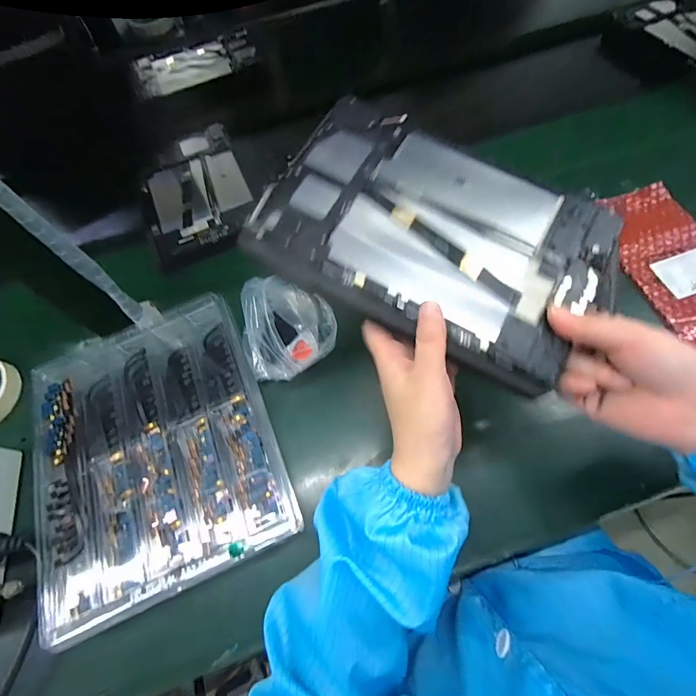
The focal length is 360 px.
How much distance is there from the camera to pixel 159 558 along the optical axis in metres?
0.31

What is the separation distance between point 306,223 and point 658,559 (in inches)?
46.17

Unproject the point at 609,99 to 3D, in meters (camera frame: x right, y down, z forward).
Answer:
(0.482, -0.459, 0.666)

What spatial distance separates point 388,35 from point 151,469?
3.612ft

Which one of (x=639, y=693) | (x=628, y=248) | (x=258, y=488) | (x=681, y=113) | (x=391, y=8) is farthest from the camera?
(x=391, y=8)

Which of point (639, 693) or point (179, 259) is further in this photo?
point (179, 259)

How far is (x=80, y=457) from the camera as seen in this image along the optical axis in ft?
1.17

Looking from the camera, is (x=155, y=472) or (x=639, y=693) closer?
(x=639, y=693)

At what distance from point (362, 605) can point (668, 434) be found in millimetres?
217

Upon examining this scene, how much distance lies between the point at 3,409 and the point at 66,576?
22.7 cm

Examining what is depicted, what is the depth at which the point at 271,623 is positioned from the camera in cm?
26.5

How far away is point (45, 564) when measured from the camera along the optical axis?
1.042 ft

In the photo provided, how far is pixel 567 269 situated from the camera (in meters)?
0.26

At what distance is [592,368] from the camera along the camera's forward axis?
0.791 feet

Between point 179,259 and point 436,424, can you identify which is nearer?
point 436,424

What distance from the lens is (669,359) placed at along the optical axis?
0.21 metres

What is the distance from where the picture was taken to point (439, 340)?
0.23 m

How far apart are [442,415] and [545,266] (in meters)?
0.13

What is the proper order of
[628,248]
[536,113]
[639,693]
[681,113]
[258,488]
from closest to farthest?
[639,693], [258,488], [628,248], [681,113], [536,113]

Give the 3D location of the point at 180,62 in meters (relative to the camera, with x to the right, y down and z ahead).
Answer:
(-0.309, -0.527, 0.668)

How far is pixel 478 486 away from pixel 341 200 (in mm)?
330

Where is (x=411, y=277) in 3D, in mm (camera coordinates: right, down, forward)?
(45, -50, 257)

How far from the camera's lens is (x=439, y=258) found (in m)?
0.26
